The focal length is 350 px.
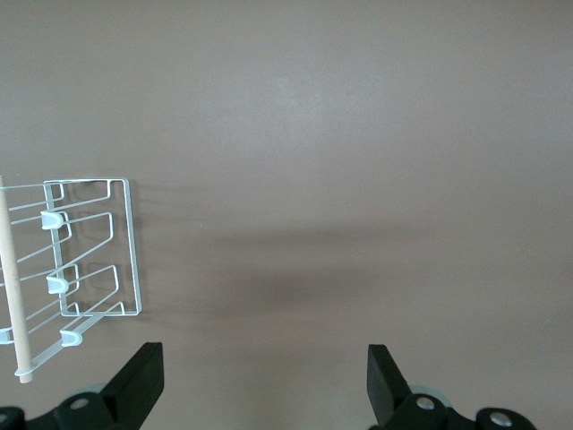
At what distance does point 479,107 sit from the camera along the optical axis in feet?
1.667

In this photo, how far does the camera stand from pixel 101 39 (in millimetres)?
510

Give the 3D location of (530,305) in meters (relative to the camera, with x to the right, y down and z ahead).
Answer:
(0.393, 0.142, 0.559)

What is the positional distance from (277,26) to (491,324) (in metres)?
0.577

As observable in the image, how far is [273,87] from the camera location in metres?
0.514

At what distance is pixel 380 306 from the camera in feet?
1.865

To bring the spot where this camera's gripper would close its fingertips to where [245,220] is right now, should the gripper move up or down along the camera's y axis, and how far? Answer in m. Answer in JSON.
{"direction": "up", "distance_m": 0.059}

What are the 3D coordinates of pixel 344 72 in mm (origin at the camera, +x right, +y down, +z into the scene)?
(81, -215, 506)

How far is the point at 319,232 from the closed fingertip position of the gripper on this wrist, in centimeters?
39.2

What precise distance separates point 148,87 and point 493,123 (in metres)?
0.520

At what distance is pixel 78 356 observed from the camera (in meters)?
0.604

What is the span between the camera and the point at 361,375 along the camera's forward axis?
1.941 feet

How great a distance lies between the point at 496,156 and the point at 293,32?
354 millimetres

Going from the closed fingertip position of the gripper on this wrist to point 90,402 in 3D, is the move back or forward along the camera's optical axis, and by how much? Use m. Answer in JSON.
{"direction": "back", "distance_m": 0.060}

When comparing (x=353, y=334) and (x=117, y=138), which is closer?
(x=117, y=138)

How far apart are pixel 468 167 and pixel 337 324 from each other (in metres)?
0.322

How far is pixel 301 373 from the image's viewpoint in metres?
0.595

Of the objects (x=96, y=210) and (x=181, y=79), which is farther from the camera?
(x=96, y=210)

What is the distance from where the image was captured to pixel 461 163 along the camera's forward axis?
523 millimetres

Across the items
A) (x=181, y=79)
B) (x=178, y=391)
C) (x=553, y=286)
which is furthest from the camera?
(x=178, y=391)

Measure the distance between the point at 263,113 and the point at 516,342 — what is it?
555 mm

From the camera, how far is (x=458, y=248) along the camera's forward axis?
547 millimetres

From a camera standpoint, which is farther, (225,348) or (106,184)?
(225,348)

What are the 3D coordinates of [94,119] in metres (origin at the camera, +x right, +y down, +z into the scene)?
(-0.300, -0.153, 0.531)

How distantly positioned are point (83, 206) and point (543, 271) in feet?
2.440

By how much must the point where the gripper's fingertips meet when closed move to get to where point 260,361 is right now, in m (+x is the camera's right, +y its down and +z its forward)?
(-0.038, 0.182, 0.429)

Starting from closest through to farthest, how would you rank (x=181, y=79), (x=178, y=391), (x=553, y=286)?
(x=181, y=79)
(x=553, y=286)
(x=178, y=391)
